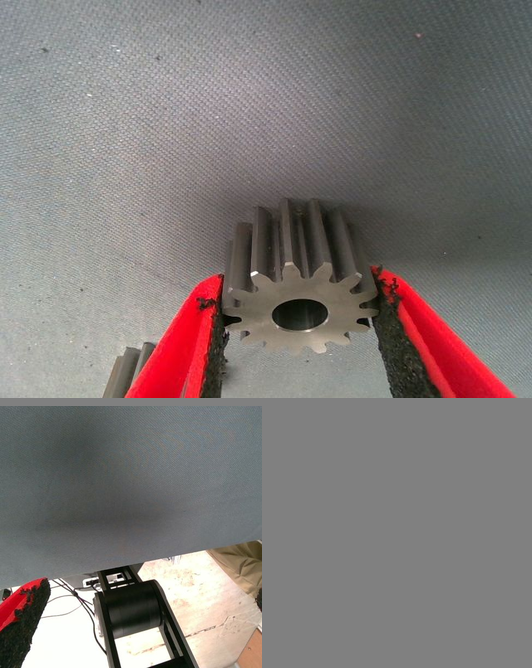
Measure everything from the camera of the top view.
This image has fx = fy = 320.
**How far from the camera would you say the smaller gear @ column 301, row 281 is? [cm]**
Approx. 7.5 cm

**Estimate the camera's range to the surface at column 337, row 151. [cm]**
Approx. 8.5 cm

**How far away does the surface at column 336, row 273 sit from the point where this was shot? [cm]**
Approx. 7.8 cm

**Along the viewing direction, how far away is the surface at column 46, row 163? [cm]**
Approx. 8.6 cm

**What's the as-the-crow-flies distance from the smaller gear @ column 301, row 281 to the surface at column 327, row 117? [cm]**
Approx. 4.1 cm

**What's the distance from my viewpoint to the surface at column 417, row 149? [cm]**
Approx. 8.6 cm

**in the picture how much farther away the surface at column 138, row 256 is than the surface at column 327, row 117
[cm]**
Approx. 2.8 cm

